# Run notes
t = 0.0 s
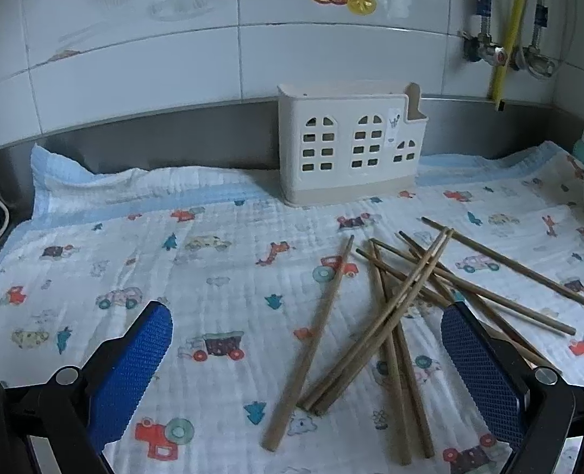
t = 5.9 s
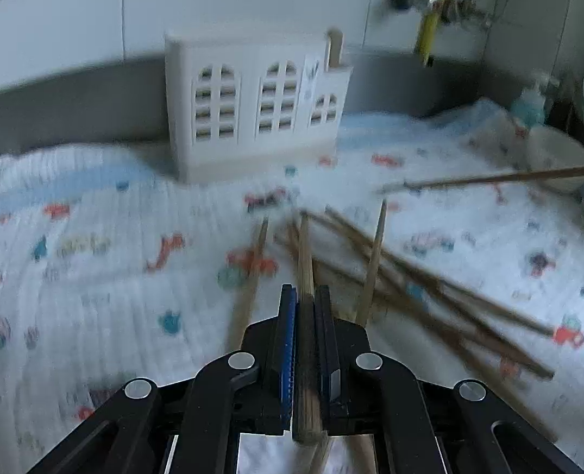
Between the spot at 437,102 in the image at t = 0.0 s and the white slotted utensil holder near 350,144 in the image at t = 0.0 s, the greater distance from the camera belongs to the spot at 437,102 in the image at t = 0.0 s.
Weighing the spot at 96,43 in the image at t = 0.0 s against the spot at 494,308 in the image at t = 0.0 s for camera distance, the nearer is the spot at 494,308 in the image at t = 0.0 s.
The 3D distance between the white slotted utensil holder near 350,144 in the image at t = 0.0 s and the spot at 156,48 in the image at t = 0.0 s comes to 29.2 centimeters.
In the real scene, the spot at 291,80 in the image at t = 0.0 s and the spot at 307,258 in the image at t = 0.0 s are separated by 26.4 centimeters, point to point.
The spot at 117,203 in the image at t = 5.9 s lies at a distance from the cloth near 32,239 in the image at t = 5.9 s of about 9.4 centimeters.
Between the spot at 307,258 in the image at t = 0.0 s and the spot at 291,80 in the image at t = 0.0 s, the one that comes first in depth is the spot at 307,258 in the image at t = 0.0 s.
